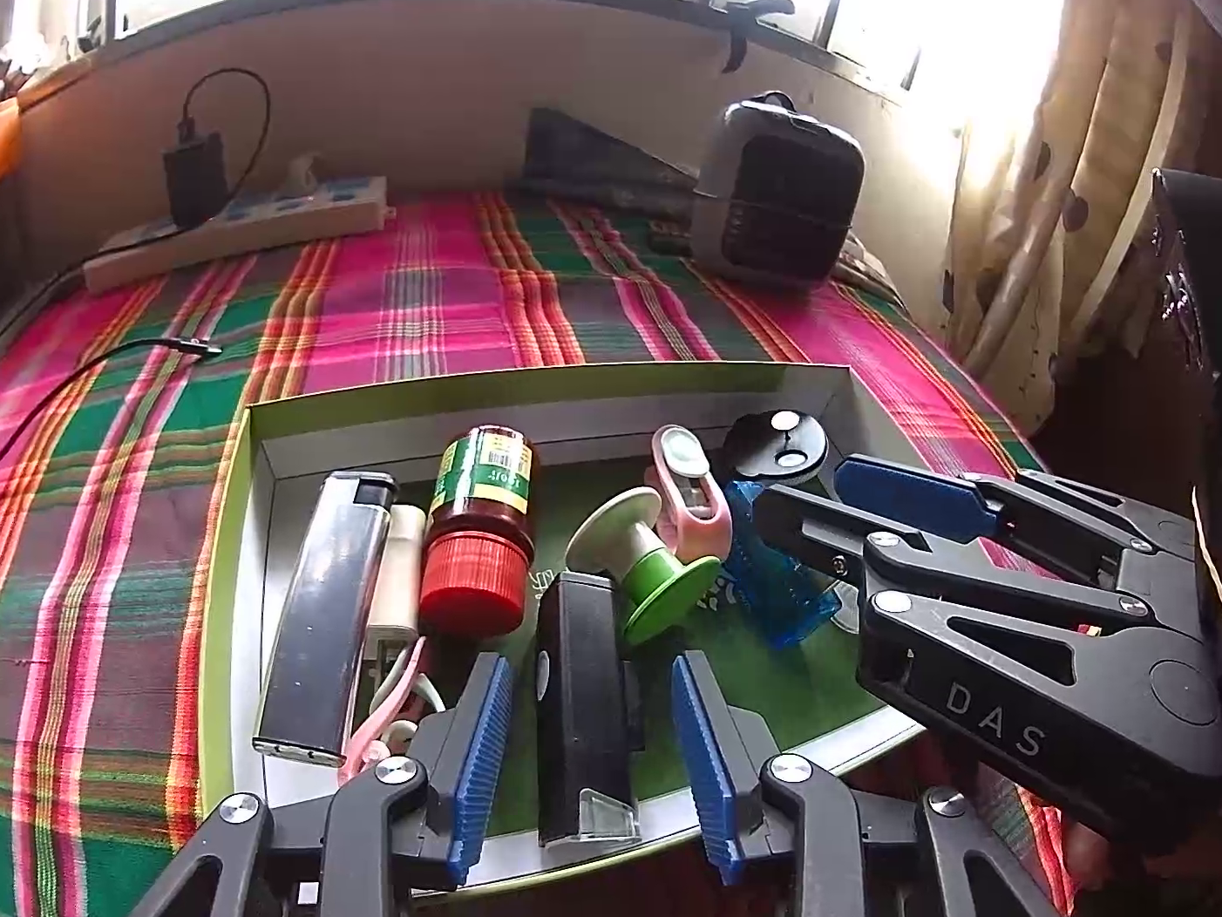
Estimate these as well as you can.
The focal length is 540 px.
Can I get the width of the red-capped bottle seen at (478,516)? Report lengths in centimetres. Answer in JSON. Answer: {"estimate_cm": 2.8}
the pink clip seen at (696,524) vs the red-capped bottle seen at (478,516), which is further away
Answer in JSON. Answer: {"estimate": "pink clip"}
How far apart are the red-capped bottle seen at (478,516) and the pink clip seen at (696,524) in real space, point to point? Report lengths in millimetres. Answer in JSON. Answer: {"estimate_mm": 66}
